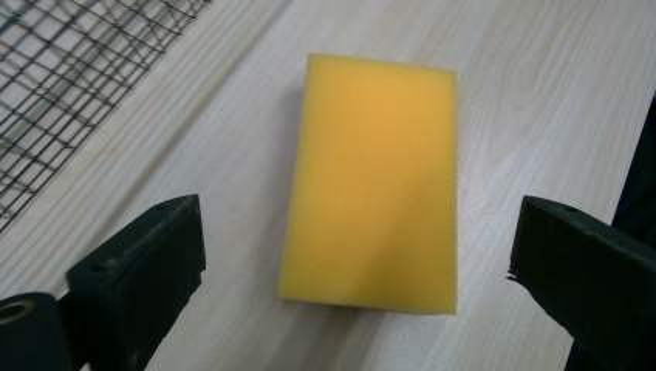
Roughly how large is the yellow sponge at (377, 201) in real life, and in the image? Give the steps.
Real size: about 10.5 cm
Edges: (366, 306), (392, 64)
Size in pixels = sqrt((392 - 366)^2 + (306 - 64)^2) = 243 px
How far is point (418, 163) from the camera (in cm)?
14.3
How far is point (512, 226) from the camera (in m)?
0.172
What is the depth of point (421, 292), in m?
0.127
